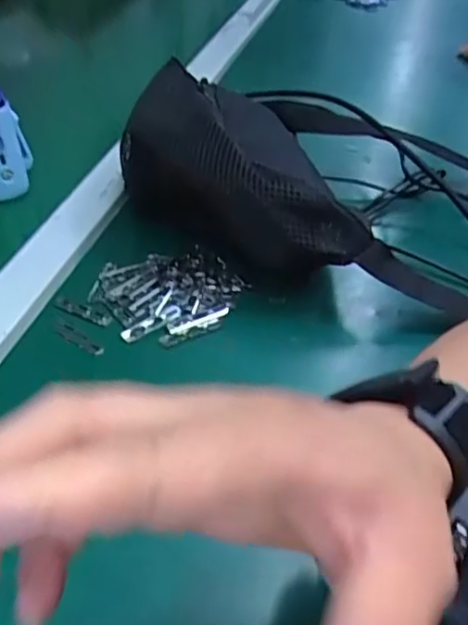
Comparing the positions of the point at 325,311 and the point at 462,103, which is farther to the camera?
the point at 462,103

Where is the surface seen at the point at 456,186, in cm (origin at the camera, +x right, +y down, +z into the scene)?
(19.0, -10.7, 52.0)

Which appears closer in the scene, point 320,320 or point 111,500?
point 111,500

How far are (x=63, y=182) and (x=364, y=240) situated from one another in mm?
1217

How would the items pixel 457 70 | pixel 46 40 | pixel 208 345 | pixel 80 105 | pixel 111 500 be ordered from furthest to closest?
pixel 80 105, pixel 46 40, pixel 457 70, pixel 208 345, pixel 111 500

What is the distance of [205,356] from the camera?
1.279 ft

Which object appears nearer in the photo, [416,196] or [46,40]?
[416,196]

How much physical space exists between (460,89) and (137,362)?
2.014ft

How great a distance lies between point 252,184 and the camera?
15.53 inches

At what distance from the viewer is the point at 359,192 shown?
1.743 ft

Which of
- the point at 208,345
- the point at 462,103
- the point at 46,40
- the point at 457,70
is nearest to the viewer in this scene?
the point at 208,345

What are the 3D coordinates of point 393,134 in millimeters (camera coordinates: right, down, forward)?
(136, -150, 522)

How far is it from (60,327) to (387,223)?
0.275 m

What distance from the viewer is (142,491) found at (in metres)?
0.122

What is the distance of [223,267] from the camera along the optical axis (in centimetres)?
44.1

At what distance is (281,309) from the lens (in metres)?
0.419

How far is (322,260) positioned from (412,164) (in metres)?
0.148

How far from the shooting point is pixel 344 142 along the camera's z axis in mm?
538

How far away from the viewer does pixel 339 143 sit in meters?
0.538

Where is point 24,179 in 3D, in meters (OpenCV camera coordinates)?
(-0.175, -0.111, 0.521)

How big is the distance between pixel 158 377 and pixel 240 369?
0.053m

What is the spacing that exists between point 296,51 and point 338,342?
577 millimetres

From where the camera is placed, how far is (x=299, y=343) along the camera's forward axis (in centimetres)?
40.3
